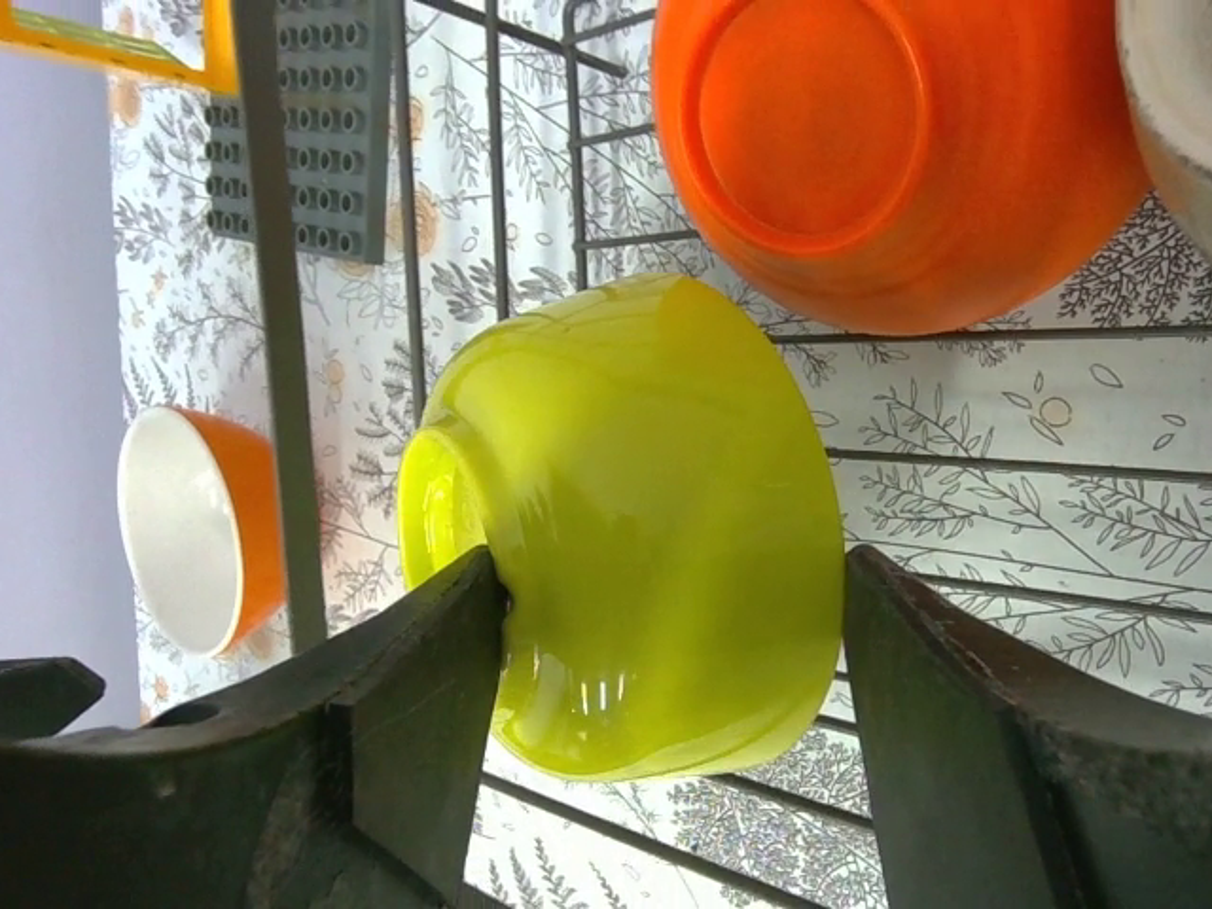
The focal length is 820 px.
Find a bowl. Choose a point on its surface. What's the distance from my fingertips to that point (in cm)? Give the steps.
Where the fingertips would meet: pixel (673, 565), depth ~ 14.9 cm
Bowl: pixel (618, 455), depth ~ 13.2 cm
Forward = object depth - fingertip depth = 13.2 - 14.9 = -1.7 cm
Right of the fingertips ~ -0.9 cm
Down from the fingertips ~ -2.0 cm
Total distance = sqrt(forward**2 + right**2 + down**2) = sqrt((-1.7)**2 + (-0.9)**2 + (-2.0)**2) = 2.8 cm
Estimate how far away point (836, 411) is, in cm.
23.7
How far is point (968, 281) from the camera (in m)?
0.148
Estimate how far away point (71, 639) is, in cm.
56.9
